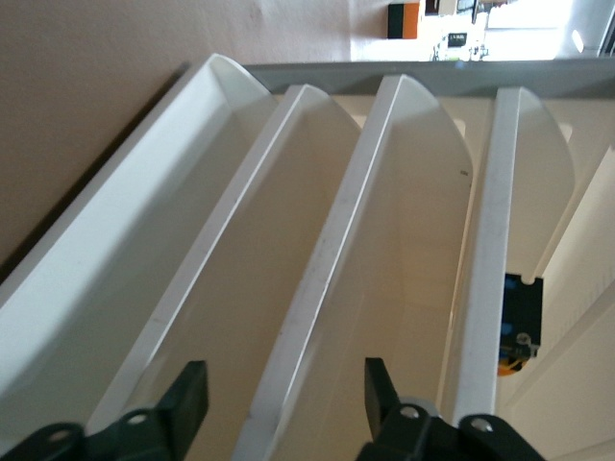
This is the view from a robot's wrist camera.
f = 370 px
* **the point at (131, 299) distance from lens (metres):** 0.22
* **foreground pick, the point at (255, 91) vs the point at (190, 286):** point at (190, 286)
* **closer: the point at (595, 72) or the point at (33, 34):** point at (33, 34)
